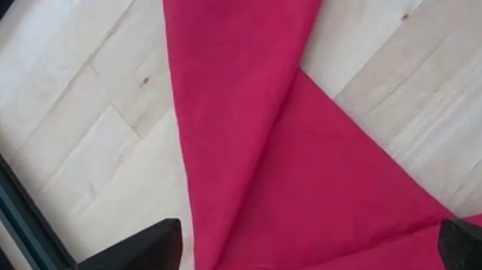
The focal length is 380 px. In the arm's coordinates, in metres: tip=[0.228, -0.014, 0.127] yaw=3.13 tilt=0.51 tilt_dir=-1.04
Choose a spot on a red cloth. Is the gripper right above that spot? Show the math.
Red cloth: pixel (316, 220)
Going straight down, the gripper lands at: (357, 219)
Offset right in the image: about -0.026 m
Offset up in the image: about -0.001 m
Image right, in the arm's axes = (cos(yaw), sin(yaw)) = (cos(3.13), sin(3.13)) = (-1.000, 0.012)
Image up, in the arm's axes = (-sin(yaw), cos(yaw)) = (-0.012, -1.000)
Move = offset right * image right + offset up * image up = -0.026 * (-1.000, 0.012) + (-0.001) * (-0.012, -1.000) = (0.026, 0.001) m
Goal = tip + move = (0.228, -0.014) + (0.026, 0.001) = (0.254, -0.013) m
Length of the move = sqrt(0.026^2 + 0.001^2) = 0.026 m
Lined up (within 0.02 m)? 0.026 >= 0.02, so no
